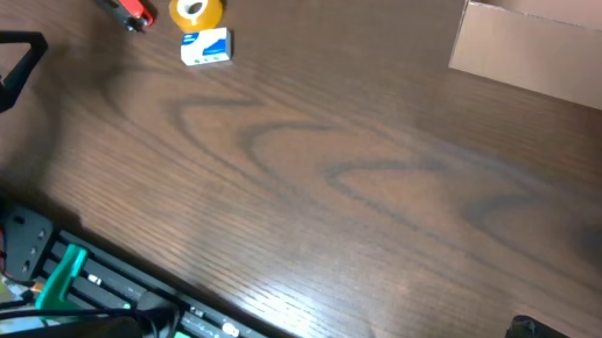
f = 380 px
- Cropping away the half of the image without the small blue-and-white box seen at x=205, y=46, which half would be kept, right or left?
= left
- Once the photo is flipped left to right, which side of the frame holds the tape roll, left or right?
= right
